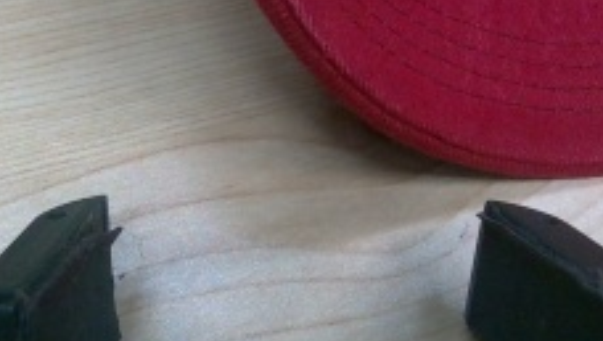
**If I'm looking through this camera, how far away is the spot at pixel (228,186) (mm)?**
Around 117 mm

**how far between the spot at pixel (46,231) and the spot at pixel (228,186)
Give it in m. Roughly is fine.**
Around 0.05 m

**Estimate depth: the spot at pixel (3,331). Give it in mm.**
Around 59 mm

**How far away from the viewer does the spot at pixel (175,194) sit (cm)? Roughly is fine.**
Around 11 cm

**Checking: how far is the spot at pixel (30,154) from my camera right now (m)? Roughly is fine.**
Around 0.12 m

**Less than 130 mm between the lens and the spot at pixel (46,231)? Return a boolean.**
True

